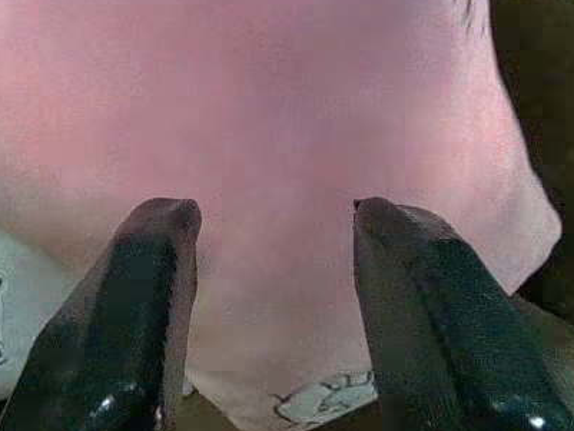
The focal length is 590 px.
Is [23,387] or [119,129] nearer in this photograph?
[23,387]

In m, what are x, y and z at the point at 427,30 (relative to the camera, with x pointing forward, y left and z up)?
(0.225, -0.054, 0.071)

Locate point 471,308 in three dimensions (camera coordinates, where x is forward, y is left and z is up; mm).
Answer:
(69, -21, -10)

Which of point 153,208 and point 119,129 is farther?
point 119,129

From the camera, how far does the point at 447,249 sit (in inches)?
3.12

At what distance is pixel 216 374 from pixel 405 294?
0.27 meters

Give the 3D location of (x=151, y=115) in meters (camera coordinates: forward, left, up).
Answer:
(0.208, 0.050, 0.037)

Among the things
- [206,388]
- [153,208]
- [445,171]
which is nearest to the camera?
[153,208]

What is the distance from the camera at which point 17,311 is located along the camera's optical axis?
44.7 cm

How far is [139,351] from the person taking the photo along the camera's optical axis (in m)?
0.06

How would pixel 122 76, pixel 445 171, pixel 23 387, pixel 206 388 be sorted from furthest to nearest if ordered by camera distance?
pixel 206 388 → pixel 445 171 → pixel 122 76 → pixel 23 387

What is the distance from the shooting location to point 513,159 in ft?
1.09

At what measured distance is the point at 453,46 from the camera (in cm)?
23.7

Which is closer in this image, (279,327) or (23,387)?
(23,387)

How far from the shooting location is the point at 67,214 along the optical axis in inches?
8.77

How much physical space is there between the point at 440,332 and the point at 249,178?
0.17 metres

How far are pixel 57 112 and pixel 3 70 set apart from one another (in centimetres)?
2.3

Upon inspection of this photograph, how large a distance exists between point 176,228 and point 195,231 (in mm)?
13

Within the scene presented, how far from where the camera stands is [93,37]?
19.0cm

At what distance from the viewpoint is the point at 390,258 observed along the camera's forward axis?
0.274ft

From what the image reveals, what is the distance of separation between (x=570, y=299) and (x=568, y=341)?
39mm

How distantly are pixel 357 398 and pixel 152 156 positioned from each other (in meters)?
0.22

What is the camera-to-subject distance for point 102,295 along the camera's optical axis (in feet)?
0.22
